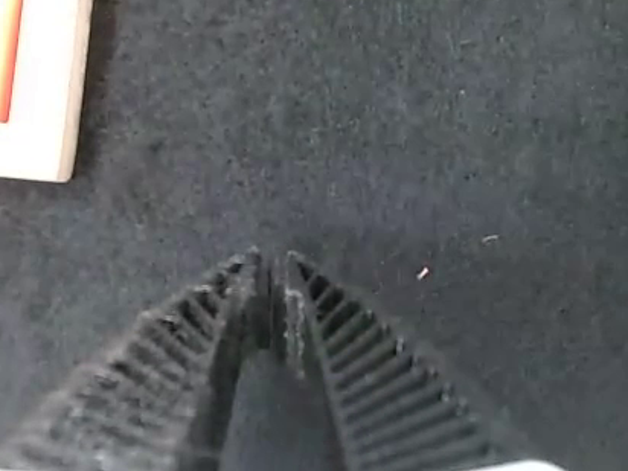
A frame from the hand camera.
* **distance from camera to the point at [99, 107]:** 134 mm.
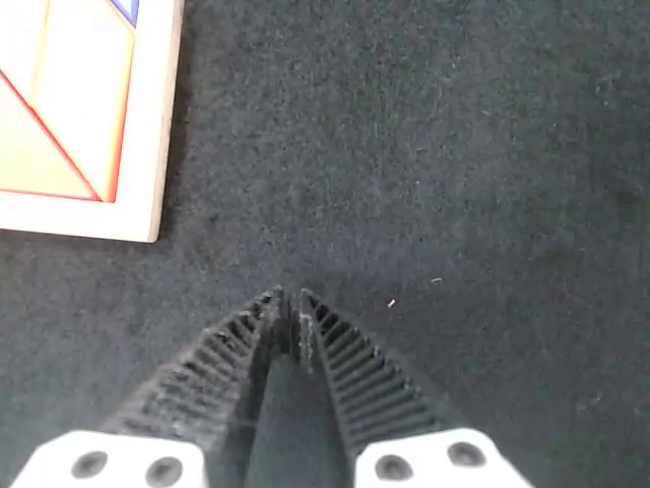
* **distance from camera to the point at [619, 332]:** 135 mm.
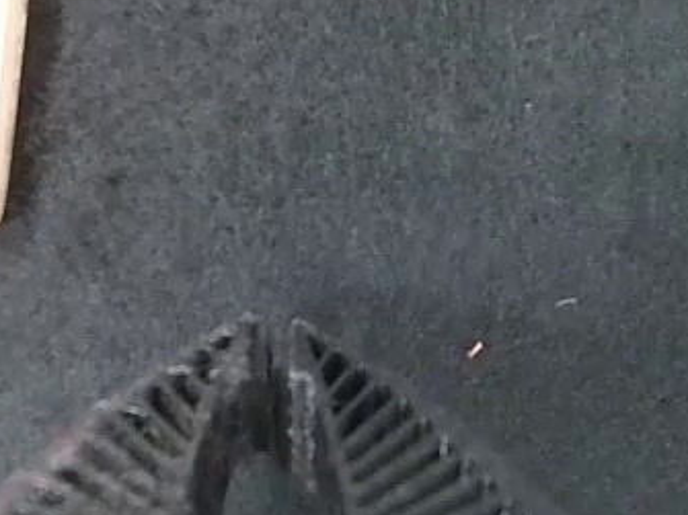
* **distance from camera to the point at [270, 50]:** 136 mm.
